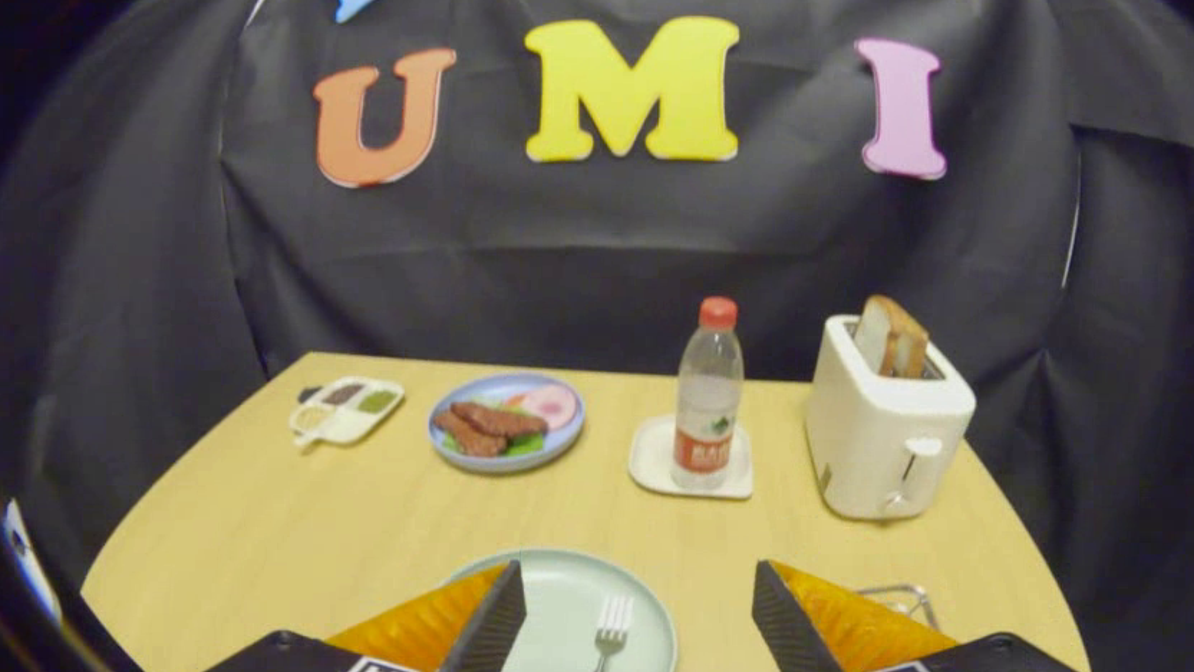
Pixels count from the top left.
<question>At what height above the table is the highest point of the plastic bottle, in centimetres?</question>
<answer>23.1</answer>
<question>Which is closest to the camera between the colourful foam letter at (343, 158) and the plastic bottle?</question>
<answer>plastic bottle</answer>
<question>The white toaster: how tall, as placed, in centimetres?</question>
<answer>17.9</answer>
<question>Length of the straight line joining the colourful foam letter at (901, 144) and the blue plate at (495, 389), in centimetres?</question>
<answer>80.1</answer>
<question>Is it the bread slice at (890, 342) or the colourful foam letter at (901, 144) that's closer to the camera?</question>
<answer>bread slice</answer>
